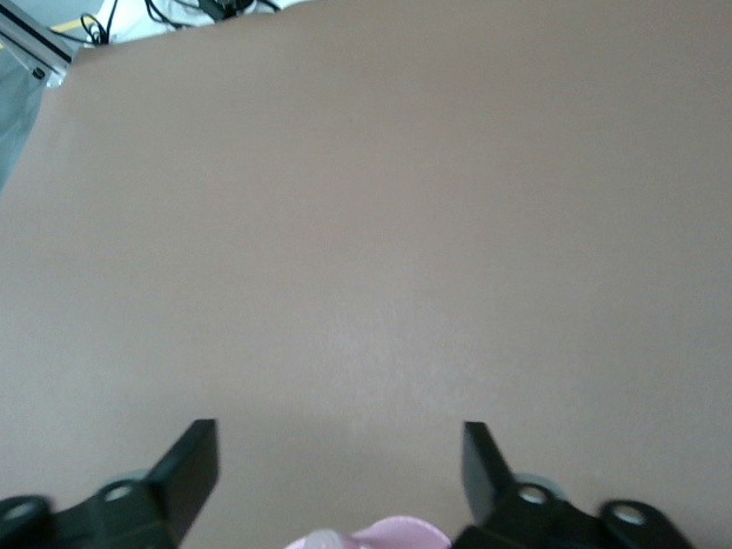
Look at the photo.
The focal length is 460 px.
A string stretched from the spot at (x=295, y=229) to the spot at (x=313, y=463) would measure 0.196 m.
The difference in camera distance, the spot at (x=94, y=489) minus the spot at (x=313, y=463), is 0.074 m.
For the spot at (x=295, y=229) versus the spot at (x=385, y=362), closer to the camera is the spot at (x=385, y=362).
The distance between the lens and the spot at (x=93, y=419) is 0.430 m.
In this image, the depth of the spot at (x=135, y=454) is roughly 0.395 m.
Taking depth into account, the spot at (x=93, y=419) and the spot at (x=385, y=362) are 0.302 m apart.
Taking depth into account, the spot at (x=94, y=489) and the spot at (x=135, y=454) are 0.051 m apart.
